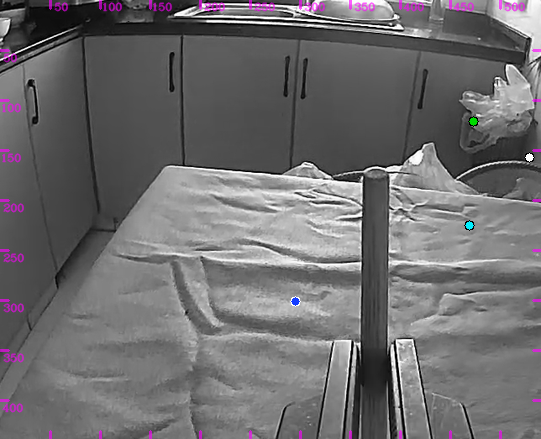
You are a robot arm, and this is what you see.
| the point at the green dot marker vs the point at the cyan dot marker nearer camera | The point at the cyan dot marker. |
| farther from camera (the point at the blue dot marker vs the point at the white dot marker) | The point at the white dot marker. |
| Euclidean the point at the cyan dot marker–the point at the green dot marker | 82.6 cm. |
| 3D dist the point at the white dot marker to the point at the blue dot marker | 115.4 cm. |
